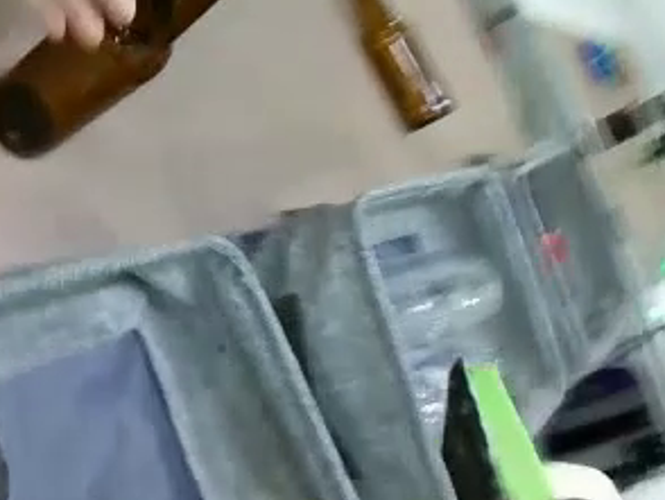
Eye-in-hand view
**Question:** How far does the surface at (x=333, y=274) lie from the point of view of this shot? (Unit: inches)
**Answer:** 20.0 in

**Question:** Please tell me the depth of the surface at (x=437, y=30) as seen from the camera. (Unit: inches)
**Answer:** 41.7 in

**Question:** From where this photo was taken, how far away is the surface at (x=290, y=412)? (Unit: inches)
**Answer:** 18.3 in

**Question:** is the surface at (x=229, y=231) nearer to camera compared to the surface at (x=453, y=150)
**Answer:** Yes

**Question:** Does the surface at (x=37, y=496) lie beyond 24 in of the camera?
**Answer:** No

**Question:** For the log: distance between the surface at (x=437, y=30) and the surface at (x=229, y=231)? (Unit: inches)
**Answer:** 23.4 in

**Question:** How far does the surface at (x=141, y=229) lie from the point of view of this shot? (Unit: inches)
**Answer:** 20.1 in

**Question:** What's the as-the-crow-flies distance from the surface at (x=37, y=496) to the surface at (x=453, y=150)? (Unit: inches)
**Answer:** 26.6 in

